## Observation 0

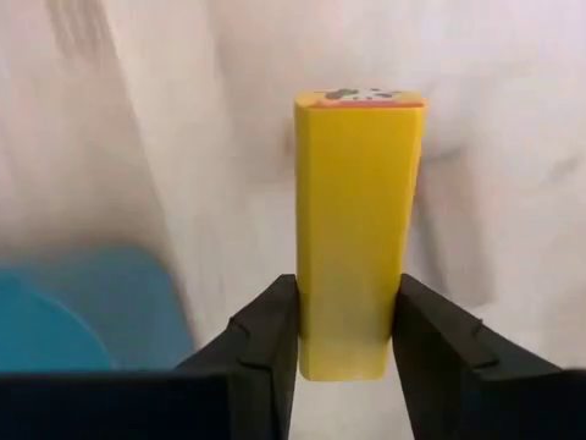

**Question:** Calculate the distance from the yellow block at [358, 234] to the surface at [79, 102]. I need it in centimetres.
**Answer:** 17.5

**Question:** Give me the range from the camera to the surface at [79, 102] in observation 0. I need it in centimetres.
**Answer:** 19.6

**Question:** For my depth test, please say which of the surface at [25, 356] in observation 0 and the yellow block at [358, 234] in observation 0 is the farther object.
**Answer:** surface at [25, 356] in observation 0

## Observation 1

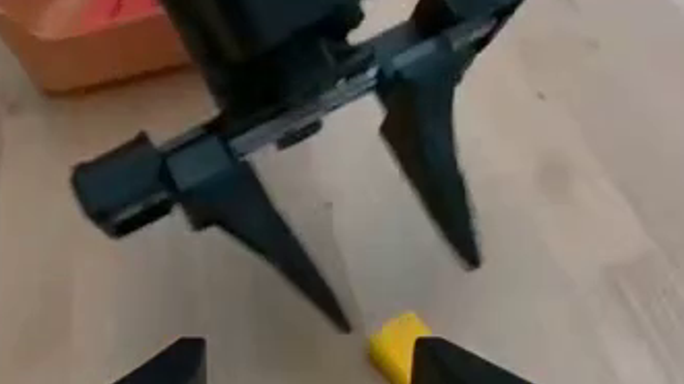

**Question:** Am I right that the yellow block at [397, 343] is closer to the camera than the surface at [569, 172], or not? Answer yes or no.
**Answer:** yes

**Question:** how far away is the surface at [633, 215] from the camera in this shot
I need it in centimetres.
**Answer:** 33.4

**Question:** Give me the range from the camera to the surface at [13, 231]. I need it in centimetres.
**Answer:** 35.6

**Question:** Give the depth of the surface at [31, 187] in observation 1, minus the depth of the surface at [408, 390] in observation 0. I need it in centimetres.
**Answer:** 29.5

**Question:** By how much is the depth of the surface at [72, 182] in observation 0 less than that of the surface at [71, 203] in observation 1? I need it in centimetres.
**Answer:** 15.7

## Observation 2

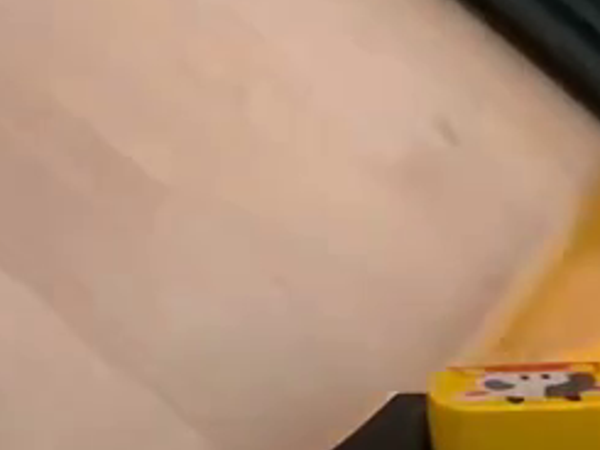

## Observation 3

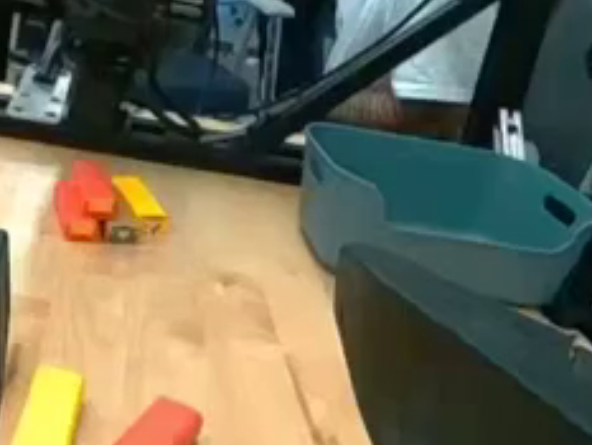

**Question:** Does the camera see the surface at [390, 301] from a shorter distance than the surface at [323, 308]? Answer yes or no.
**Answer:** yes

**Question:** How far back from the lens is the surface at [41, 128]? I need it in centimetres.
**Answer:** 72.3

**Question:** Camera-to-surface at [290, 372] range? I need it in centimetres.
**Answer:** 48.7

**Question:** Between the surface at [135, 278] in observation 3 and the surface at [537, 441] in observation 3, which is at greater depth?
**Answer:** surface at [135, 278] in observation 3

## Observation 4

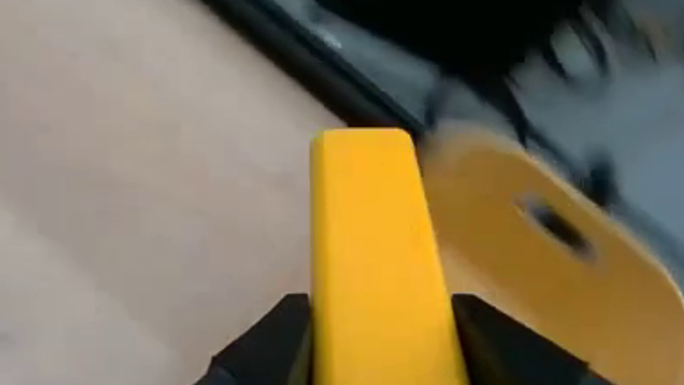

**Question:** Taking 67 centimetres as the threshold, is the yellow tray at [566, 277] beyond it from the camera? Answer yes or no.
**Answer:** no

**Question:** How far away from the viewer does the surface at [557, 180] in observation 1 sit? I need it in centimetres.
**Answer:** 35.1

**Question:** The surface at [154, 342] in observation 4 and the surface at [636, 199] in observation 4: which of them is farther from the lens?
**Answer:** surface at [636, 199] in observation 4

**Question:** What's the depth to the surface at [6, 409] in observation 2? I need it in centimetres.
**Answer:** 23.3

